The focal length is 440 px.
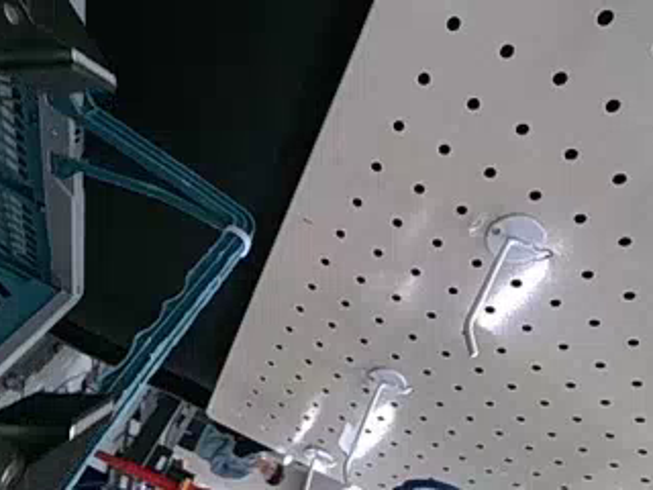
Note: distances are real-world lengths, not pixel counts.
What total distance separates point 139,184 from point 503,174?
0.663 ft

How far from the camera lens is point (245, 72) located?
30.3 cm

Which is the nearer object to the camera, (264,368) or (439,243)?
(439,243)

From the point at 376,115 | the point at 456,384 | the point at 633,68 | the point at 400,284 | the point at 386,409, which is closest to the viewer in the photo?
the point at 633,68

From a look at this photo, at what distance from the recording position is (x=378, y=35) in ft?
0.73

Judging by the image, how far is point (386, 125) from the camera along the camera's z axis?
25.1 cm

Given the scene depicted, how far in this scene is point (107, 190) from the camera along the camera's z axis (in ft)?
1.35

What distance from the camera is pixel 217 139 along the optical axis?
0.34 metres

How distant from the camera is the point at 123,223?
1.417ft

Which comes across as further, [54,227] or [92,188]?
[92,188]

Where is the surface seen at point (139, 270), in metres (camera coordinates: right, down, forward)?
(-0.198, 0.027, 0.466)

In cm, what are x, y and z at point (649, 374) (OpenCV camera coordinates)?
(22.0, 8.8, 30.0)

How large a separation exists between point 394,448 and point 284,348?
159 millimetres

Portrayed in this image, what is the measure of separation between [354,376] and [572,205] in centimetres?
23.0

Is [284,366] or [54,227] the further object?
[284,366]

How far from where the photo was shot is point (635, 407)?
0.32m

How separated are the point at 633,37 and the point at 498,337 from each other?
7.92 inches

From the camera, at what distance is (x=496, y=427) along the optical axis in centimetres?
37.8

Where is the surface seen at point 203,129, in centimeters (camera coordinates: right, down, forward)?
(-9.6, -8.9, 34.0)

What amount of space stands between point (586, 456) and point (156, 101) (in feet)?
1.48

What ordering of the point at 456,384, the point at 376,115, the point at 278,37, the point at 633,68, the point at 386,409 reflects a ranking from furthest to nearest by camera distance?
the point at 386,409 > the point at 456,384 > the point at 278,37 > the point at 376,115 > the point at 633,68

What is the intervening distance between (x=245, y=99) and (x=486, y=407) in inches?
12.22

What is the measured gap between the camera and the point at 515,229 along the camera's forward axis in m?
0.26
